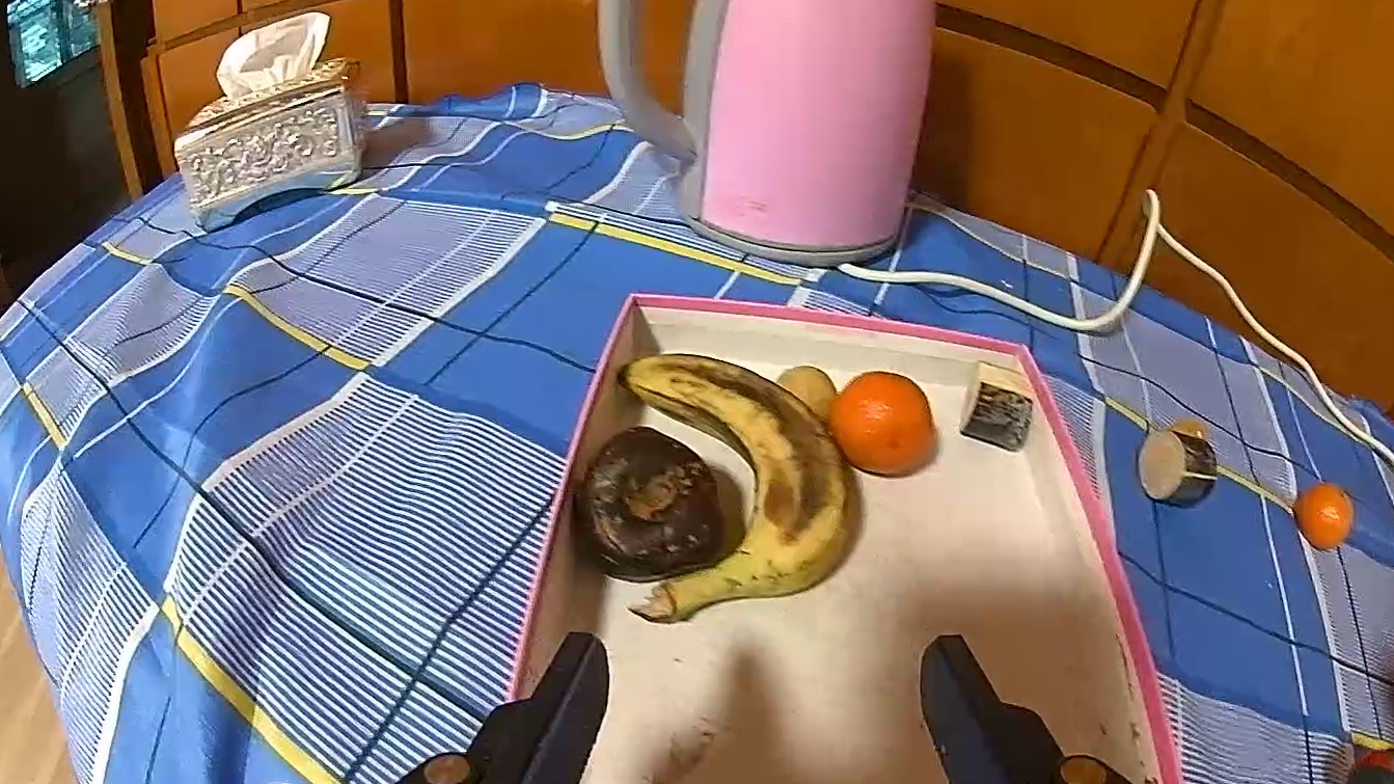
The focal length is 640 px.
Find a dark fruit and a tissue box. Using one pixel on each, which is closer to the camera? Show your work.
Dark fruit: pixel (649, 504), depth: about 19.6 cm
Tissue box: pixel (297, 133), depth: about 35.2 cm
Comparison: 19.6 < 35.2
Closer: dark fruit
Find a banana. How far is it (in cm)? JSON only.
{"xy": [798, 532], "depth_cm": 20.1}
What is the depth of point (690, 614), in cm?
19.9
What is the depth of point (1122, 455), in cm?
28.8
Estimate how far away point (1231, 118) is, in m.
0.340
